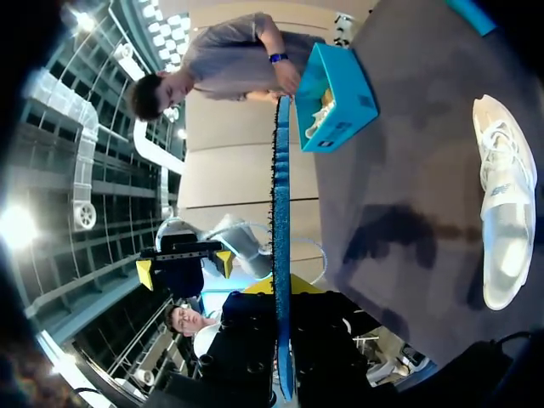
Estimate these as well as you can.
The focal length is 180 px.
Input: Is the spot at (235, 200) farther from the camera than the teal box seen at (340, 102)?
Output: Yes
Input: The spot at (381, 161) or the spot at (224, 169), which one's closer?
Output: The spot at (381, 161)
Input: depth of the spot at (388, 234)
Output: 17.1 inches
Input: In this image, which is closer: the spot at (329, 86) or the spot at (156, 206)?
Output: The spot at (329, 86)
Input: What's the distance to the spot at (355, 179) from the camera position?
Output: 23.2 inches
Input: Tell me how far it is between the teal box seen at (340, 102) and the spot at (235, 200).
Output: 55.6 inches
